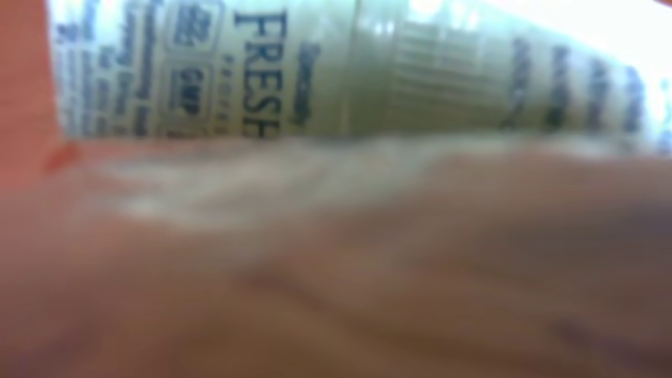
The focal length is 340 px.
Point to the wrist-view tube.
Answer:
(314, 63)

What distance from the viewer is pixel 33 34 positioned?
33.8 cm
